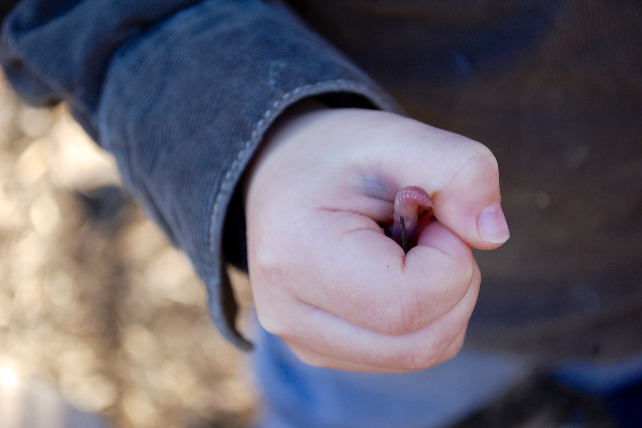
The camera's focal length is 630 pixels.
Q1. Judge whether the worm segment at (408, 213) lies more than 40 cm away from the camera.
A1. no

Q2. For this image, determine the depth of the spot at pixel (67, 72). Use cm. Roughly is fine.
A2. 21 cm

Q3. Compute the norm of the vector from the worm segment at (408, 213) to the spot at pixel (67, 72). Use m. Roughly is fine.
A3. 0.13 m

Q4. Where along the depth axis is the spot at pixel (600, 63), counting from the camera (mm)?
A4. 210 mm

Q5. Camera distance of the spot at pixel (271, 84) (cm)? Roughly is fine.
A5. 18 cm

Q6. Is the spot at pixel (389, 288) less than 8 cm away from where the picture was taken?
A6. no

